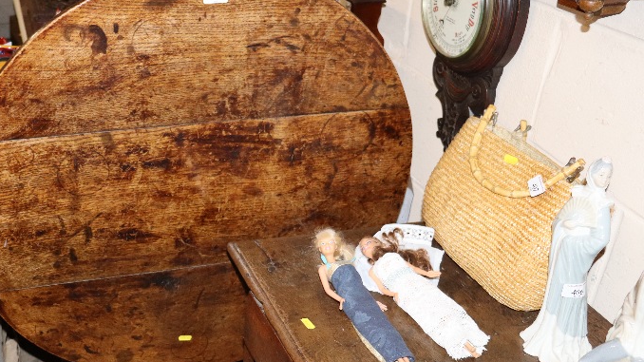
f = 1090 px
Measured from the camera, the white ceramic figurine seen at 571,272 is 1.42 m away.
From where the picture was taken, the doll in blue dress seen at 358,298 is about 1.54 m away.
The wicker basket bag has a depth from the camera of 1.57 m.
